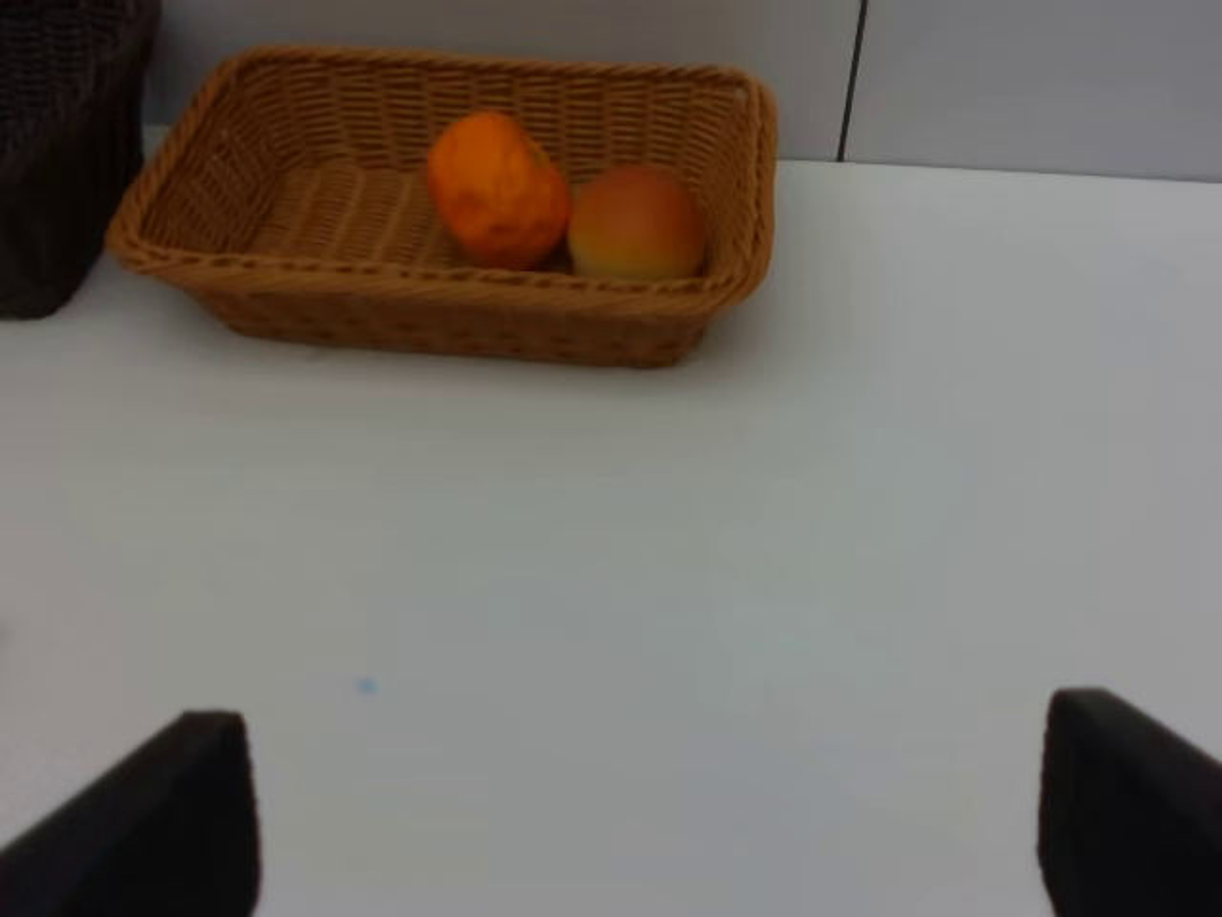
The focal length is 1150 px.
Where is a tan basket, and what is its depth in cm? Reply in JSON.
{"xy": [440, 316], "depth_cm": 48.1}
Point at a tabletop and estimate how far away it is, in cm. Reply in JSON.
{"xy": [802, 497], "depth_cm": 44.7}
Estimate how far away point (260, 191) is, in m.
0.574
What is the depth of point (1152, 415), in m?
0.474
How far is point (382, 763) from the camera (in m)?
0.373
